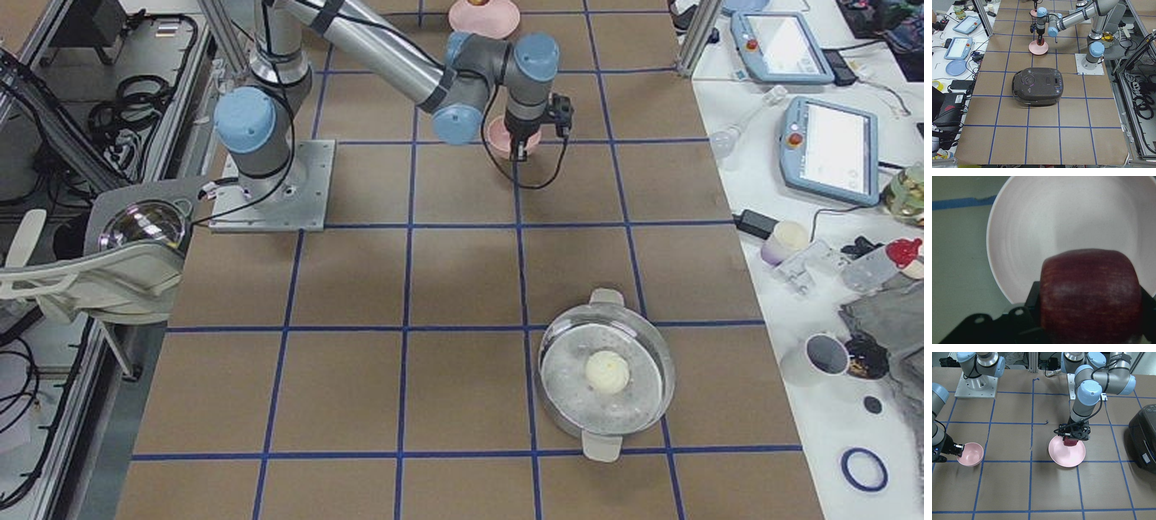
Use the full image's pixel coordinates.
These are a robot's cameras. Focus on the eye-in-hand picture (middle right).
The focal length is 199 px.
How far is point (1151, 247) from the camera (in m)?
0.22
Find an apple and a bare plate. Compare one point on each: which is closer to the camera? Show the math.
Apple: at (1091, 296), depth: about 11.8 cm
Bare plate: at (1081, 205), depth: about 21.8 cm
Depths: 11.8 < 21.8
Closer: apple
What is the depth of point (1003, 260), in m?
0.22
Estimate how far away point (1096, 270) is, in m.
0.13
